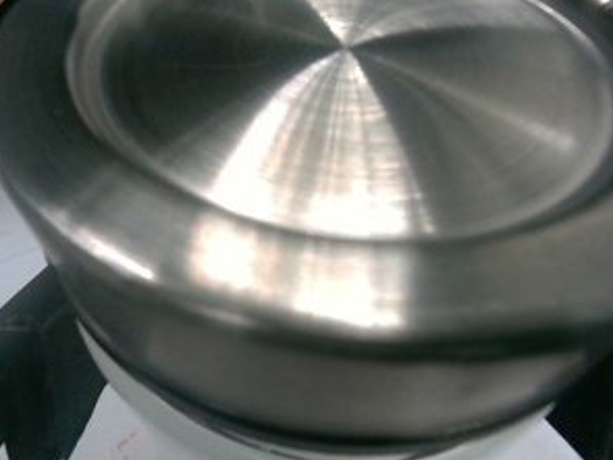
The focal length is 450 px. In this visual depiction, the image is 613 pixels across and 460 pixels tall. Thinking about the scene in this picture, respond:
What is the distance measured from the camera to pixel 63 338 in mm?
67

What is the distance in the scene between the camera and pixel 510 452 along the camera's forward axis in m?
0.178

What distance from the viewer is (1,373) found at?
0.062 m

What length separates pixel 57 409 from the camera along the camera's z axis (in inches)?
2.60

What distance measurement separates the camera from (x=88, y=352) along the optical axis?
0.245 ft

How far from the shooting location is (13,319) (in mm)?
62

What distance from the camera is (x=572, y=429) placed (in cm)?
8.1

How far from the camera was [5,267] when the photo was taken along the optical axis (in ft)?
0.698
